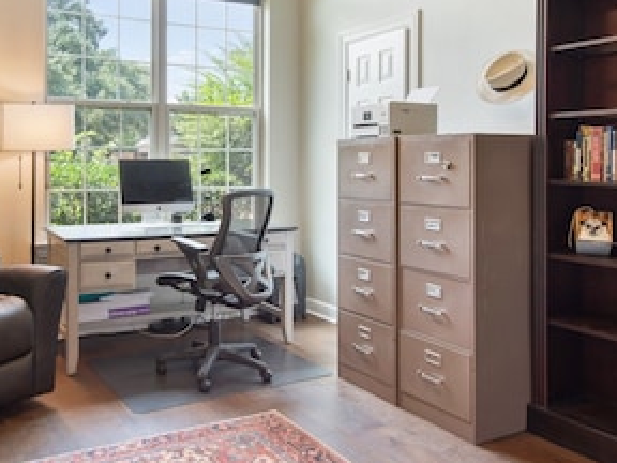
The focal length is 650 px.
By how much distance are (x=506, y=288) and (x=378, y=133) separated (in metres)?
0.96

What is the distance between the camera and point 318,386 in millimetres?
3412

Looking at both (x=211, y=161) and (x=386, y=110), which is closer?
(x=386, y=110)

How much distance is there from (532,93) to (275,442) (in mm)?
1996

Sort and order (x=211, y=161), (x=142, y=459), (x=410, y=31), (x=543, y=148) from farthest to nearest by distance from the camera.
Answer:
(x=211, y=161)
(x=410, y=31)
(x=543, y=148)
(x=142, y=459)

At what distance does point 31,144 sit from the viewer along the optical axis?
349 cm

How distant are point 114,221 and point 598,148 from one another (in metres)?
2.91

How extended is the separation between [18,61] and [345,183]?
217cm

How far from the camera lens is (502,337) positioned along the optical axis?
116 inches

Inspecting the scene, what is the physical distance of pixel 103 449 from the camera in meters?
2.55

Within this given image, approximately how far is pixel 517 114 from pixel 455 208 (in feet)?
2.52

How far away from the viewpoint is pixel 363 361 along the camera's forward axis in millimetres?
3413

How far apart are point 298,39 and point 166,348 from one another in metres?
2.51

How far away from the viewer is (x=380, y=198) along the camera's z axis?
128 inches

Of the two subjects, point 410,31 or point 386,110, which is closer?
point 386,110

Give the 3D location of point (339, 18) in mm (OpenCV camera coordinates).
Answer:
(198, -1492, 4550)

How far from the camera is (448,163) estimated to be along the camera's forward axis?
2.88 metres

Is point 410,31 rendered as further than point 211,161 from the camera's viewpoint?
No

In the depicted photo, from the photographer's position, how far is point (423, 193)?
303 cm

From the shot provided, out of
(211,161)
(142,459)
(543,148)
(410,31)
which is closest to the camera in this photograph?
(142,459)

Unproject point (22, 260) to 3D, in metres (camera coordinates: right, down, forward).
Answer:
(-1.82, 0.19, 3.94)

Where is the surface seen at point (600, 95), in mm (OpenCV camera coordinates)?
(1237, -594, 2989)

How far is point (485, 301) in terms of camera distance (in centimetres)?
287
